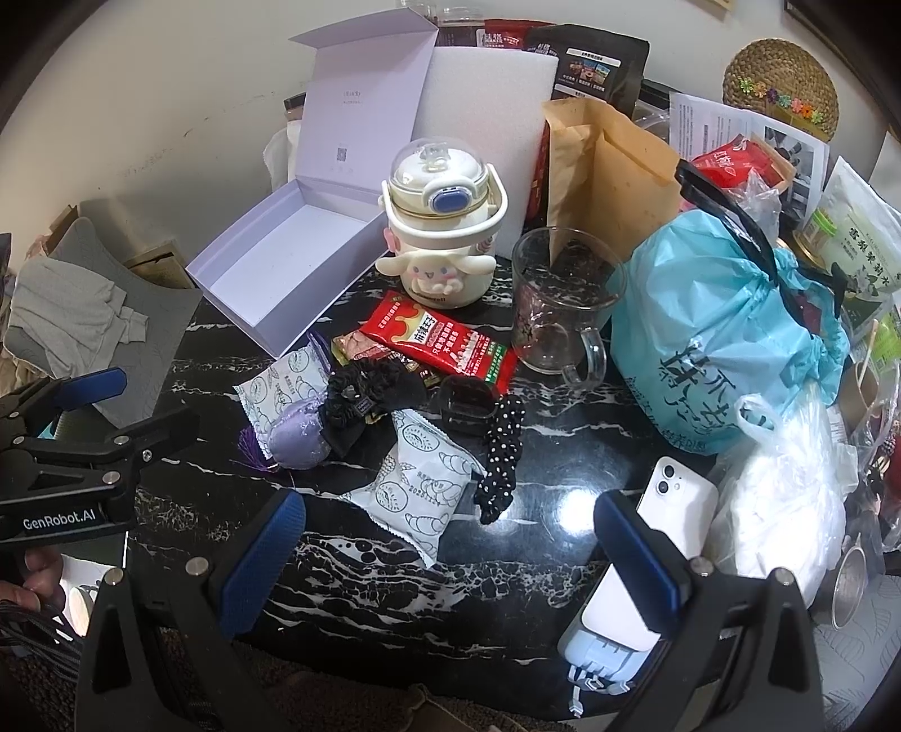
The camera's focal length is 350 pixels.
Q1. What horizontal direction, left or right, takes the red packet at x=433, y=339 to the blue bag at x=708, y=321 in this picture?
A1. right

Q2. Tell me whether the red packet has to head closer to the camera or farther from the camera to reach the blue bag at x=708, y=321.
A2. closer

